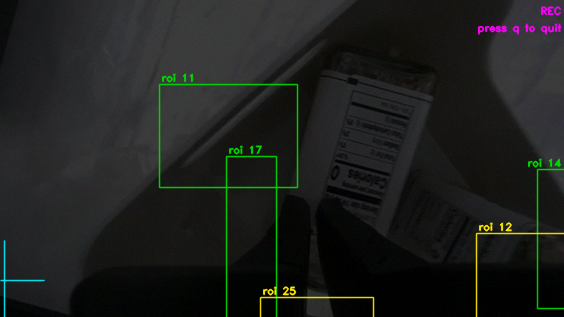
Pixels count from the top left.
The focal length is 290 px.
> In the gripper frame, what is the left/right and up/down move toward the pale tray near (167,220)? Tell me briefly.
Approximately 7 centimetres to the left and 3 centimetres down.
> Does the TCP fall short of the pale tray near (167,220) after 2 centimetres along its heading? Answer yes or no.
Yes
